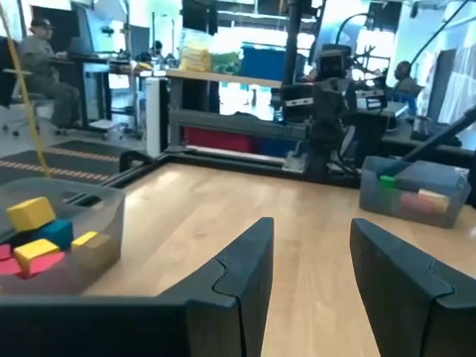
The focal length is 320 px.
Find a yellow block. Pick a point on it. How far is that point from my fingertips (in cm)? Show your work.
Where the fingertips would meet: at (311, 238), depth ≈ 11.0 cm
Yellow block: at (32, 213), depth ≈ 38.1 cm
Forward = object depth - fingertip depth = 38.1 - 11.0 = 27.1 cm
Right of the fingertips ≈ -30.9 cm
Down from the fingertips ≈ 1.9 cm
Straight-line distance = √(forward² + right² + down²) = √(27.1² + (-30.9)² + 1.9²) = 41.1 cm
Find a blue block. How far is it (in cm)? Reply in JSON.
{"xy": [56, 231], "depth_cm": 38.9}
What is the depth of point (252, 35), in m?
3.43
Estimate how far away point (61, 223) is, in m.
0.41
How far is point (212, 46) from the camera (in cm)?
294.9
